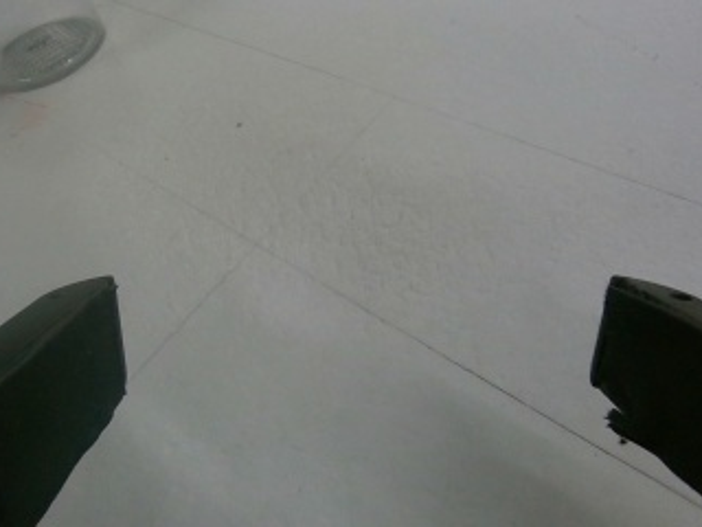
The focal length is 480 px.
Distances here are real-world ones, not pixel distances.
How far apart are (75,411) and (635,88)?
22.4 cm

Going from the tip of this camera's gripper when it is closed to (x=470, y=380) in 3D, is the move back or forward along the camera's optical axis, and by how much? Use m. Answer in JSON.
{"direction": "forward", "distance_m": 0.027}

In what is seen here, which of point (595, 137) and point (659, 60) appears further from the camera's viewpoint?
point (659, 60)

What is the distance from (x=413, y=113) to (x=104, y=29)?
0.631ft

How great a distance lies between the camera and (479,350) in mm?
145

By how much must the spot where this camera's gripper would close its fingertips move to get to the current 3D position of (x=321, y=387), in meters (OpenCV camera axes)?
(-0.009, 0.030, 0.029)

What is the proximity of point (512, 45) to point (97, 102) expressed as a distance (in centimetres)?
20.0

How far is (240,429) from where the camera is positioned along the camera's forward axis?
5.37 inches

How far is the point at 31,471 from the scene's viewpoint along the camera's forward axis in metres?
0.062

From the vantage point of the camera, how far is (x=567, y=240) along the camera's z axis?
16.4 cm

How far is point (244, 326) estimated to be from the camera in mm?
155

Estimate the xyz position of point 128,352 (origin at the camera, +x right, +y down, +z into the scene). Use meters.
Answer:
(-0.074, 0.029, 0.152)

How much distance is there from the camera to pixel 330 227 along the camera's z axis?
17.4cm

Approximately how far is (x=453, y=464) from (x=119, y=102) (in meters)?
0.216

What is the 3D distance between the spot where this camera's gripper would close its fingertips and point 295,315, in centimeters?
4.7

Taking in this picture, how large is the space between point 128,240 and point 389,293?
0.102m

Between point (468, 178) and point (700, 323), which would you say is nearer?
point (700, 323)

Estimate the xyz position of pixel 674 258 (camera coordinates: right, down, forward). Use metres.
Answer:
(0.101, -0.002, 0.157)

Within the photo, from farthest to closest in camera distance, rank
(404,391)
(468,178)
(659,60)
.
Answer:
1. (659,60)
2. (468,178)
3. (404,391)

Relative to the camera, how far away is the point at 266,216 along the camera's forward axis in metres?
0.179

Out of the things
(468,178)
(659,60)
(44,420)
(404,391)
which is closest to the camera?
(44,420)

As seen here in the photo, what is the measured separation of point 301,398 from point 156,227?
9.1 centimetres

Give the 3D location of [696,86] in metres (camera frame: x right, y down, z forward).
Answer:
(0.136, -0.070, 0.199)

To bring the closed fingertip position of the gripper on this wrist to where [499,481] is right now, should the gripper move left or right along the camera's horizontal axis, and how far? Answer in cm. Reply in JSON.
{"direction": "right", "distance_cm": 3.8}

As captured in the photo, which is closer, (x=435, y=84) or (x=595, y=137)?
(x=595, y=137)

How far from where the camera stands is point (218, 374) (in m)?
0.146

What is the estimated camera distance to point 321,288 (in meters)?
0.160
